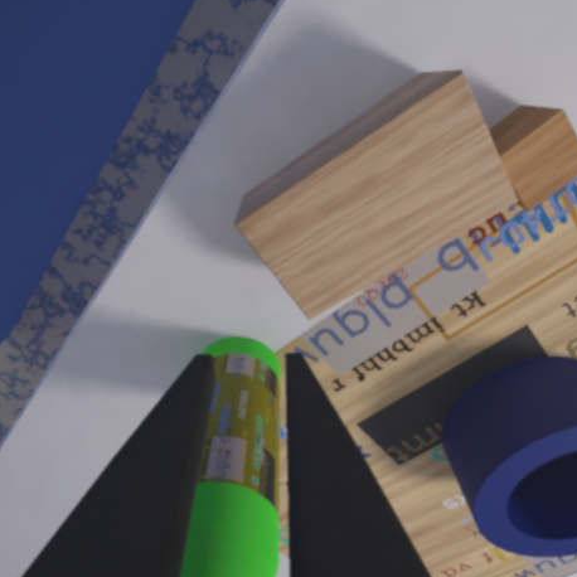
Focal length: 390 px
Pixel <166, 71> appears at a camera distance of 95.8 centimeters.
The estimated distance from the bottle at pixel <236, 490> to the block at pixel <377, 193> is 11.6 centimeters.
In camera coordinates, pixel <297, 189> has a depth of 13.7 centimeters.
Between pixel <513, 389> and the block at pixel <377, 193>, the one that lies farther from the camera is pixel <513, 389>.
